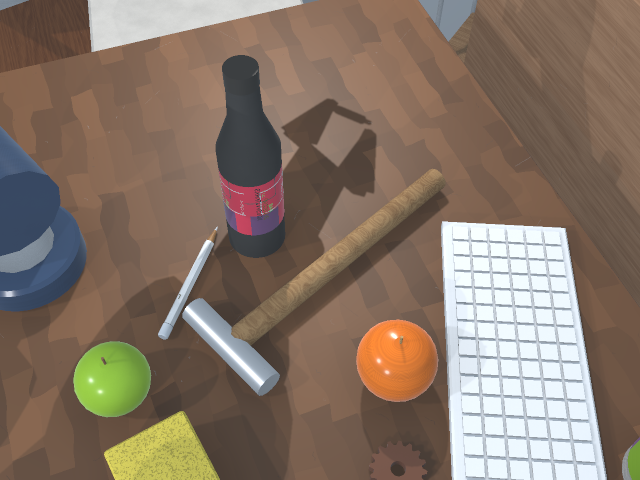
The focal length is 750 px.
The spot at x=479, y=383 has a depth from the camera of 681 mm.
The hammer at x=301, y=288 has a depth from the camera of 726 mm.
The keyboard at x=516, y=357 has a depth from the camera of 693 mm.
